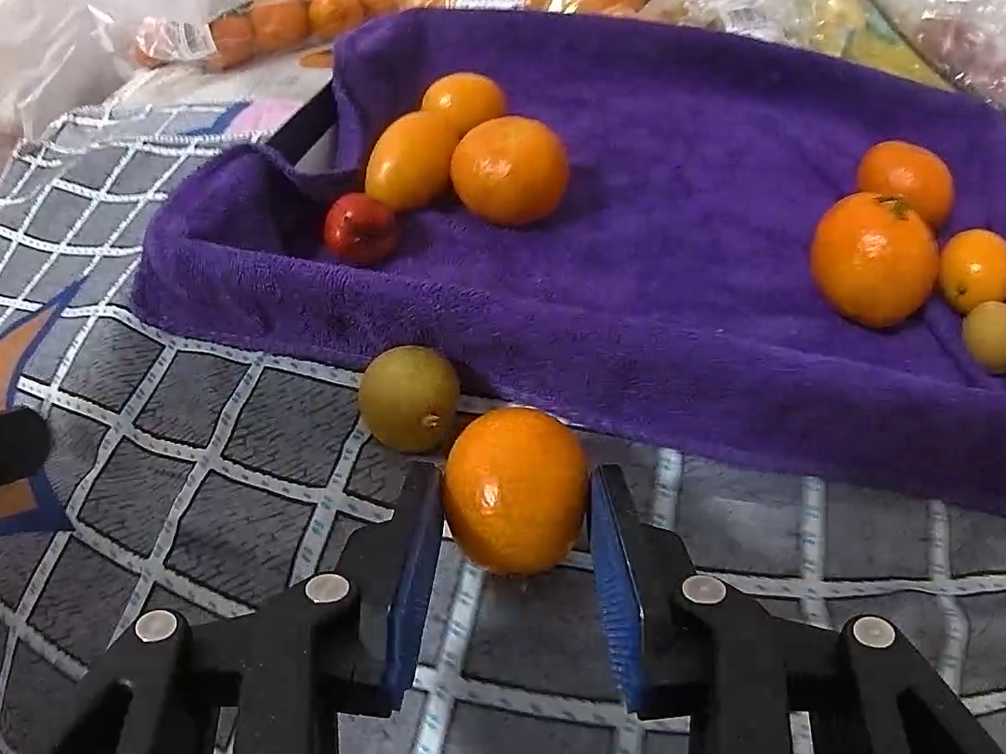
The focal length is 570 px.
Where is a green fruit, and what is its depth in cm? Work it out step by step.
Pixel: (410, 398)
Opposite edges: (406, 453), (411, 345)
Span in pixels = √((411 - 406)² + (453 - 345)²) = 108 px
Real span ≈ 2.8 cm
Depth = focal length × real span / span in pixels = 570 × 2.8 / 108 = 14.8 cm
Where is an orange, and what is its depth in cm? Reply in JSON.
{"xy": [516, 489], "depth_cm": 10.6}
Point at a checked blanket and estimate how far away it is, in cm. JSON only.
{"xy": [208, 438], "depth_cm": 15.3}
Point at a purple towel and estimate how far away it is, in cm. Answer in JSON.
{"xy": [691, 225], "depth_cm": 19.8}
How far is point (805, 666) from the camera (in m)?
0.06
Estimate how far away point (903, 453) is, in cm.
12.2
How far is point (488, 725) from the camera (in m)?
0.10
